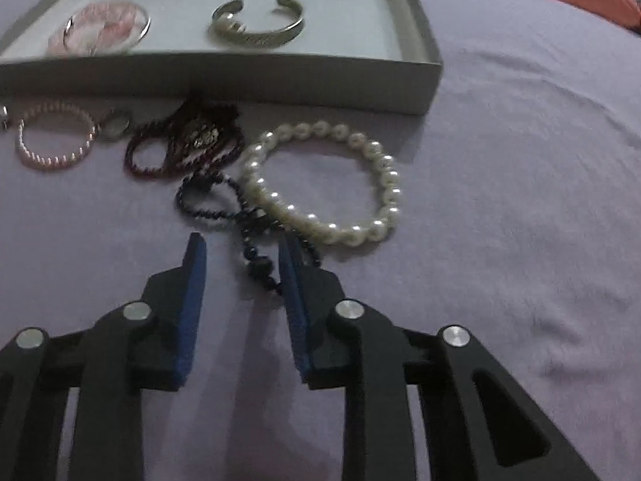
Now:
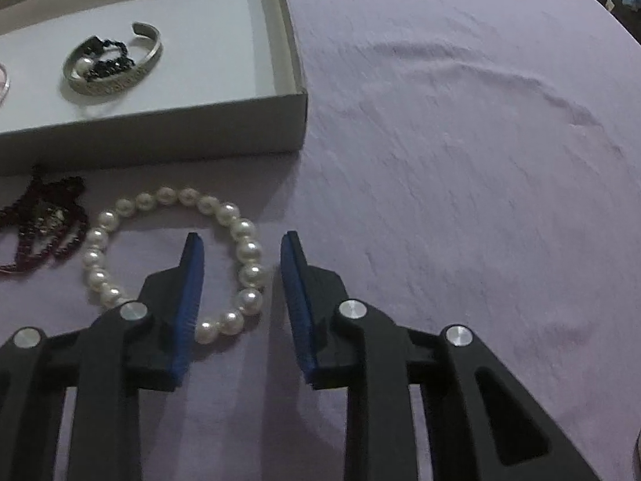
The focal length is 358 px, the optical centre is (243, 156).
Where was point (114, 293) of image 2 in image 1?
[274, 196]
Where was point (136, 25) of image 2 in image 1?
out of view
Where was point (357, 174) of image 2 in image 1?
[467, 141]
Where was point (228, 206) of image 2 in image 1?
[374, 143]
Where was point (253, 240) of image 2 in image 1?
[395, 170]
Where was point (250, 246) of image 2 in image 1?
[393, 174]
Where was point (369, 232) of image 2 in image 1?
[476, 183]
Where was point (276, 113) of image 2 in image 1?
[416, 78]
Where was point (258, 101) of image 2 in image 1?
[405, 64]
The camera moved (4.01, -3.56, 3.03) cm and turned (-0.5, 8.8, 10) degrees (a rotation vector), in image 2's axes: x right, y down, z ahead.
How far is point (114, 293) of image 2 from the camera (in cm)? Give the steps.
In image 1: (274, 196)
Lens distortion: too large to triangulate
Depth ≈ 11.9 cm
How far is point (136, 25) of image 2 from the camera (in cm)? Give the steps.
In image 1: out of view, so can't triangulate
Depth ≈ 22.7 cm
